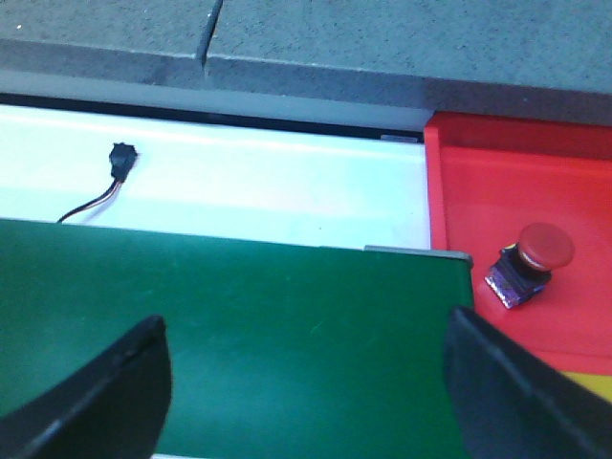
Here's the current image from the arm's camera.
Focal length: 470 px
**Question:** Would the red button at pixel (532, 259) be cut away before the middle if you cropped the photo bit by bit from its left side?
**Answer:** no

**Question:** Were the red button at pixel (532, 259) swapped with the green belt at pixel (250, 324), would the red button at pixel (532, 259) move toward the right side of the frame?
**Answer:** no

